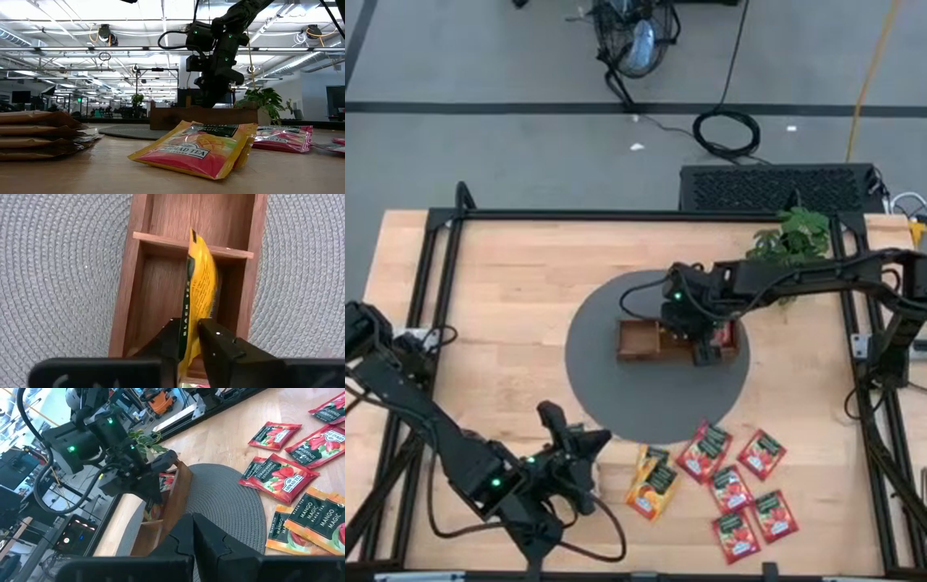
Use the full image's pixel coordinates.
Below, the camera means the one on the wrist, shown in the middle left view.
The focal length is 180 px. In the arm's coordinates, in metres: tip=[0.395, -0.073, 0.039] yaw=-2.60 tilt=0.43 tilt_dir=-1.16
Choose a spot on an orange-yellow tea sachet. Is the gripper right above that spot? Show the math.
Orange-yellow tea sachet: at (200, 286)
Going straight down, the gripper lands at: (190, 321)
Offset right in the image ≈ 0.001 m
Offset up in the image ≈ 0.019 m
Image right, in the arm's axes = (cos(yaw), sin(yaw)) = (cos(-2.60), sin(-2.60)) = (-0.857, -0.516)
Image up, in the arm's axes = (-sin(yaw), cos(yaw)) = (0.516, -0.857)
Move = offset right · image right + offset up · image up = 0.001 · (-0.857, -0.516) + 0.019 · (0.516, -0.857) = (0.009, -0.017) m
Target = tip + move = (0.395, -0.073) + (0.009, -0.017) = (0.404, -0.090) m
Length of the move = √(0.009² + (-0.017)²) = 0.019 m
Lined up (within 0.02 m)? 0.019 < 0.02, so yes
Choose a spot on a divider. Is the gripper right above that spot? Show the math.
Divider: at (156, 239)
Going straight down, the gripper lands at: (190, 321)
Offset right in the image ≈ -0.022 m
Offset up in the image ≈ 0.051 m
Image right, in the arm's axes = (cos(yaw), sin(yaw)) = (cos(-2.60), sin(-2.60)) = (-0.857, -0.516)
Image up, in the arm's axes = (-sin(yaw), cos(yaw)) = (0.516, -0.857)
Move = offset right · image right + offset up · image up = -0.022 · (-0.857, -0.516) + 0.051 · (0.516, -0.857) = (0.045, -0.032) m
Target = tip + move = (0.395, -0.073) + (0.045, -0.032) = (0.440, -0.105) m
Length of the move = √(0.045² + (-0.032)²) = 0.055 m
Lined up (within 0.02 m)? 0.055 ≥ 0.02, so no
